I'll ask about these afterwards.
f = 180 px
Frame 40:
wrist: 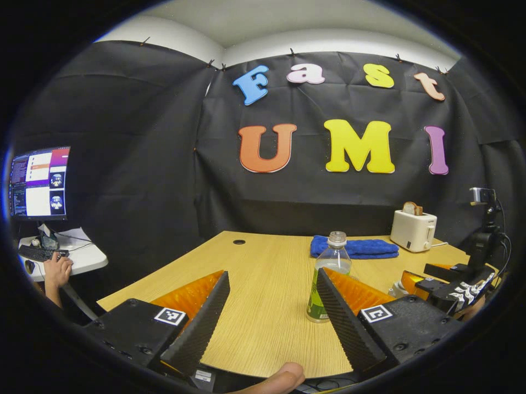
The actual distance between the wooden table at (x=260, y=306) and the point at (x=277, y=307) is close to 3.5 centimetres.
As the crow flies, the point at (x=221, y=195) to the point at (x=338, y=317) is 83.5 centimetres.
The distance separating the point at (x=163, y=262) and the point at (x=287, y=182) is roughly 73.4 centimetres.
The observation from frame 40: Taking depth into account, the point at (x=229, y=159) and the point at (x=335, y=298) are 84.8 centimetres apart.
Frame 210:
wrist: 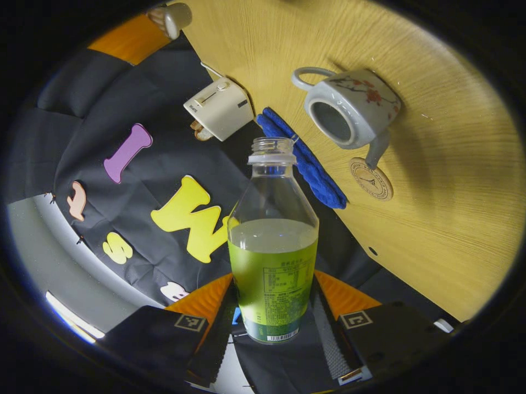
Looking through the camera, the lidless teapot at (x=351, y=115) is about 12.6 centimetres away.
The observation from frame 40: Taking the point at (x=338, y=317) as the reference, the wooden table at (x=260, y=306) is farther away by 21.4 centimetres.
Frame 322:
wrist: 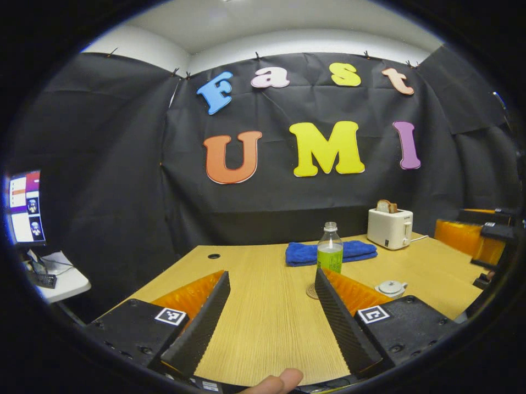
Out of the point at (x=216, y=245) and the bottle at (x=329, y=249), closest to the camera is the bottle at (x=329, y=249).
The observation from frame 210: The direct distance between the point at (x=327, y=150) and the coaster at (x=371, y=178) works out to 13.1 centimetres.
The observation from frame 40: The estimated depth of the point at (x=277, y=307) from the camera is 29.0 centimetres.
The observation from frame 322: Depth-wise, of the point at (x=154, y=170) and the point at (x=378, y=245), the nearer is the point at (x=378, y=245).
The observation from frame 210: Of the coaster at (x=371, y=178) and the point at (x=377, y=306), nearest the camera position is the point at (x=377, y=306).
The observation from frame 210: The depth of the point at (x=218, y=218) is 64.1 centimetres.
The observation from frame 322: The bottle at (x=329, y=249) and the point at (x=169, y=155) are 88.7 centimetres apart.
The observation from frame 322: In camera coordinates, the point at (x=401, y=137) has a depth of 65.3 centimetres.
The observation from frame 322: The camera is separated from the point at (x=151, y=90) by 73.2 centimetres.
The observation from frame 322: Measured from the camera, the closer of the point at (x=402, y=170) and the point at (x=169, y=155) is the point at (x=402, y=170).
